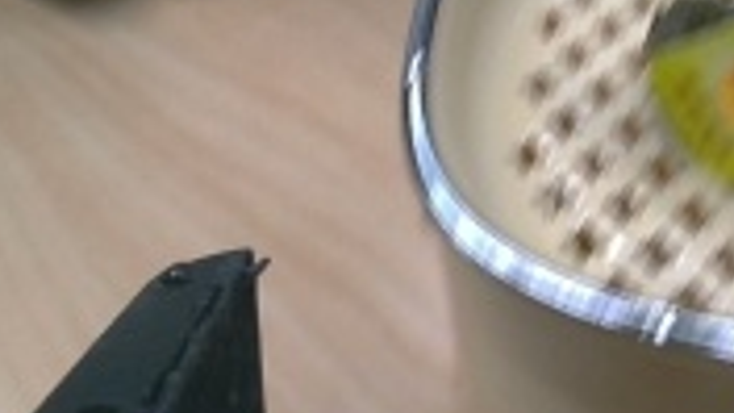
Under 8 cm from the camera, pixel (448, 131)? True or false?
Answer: False
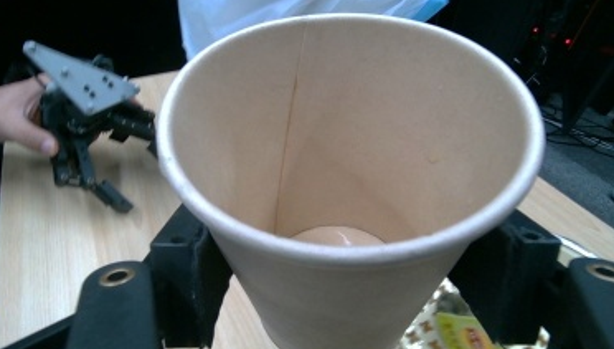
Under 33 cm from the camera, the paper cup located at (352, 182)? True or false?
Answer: True
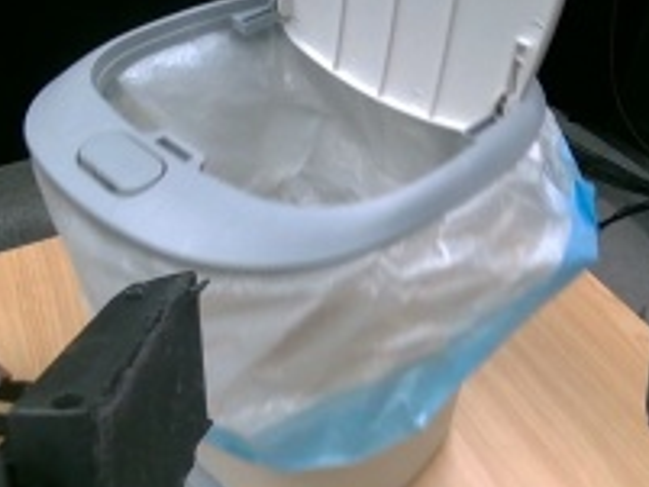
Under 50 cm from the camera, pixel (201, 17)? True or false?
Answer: True
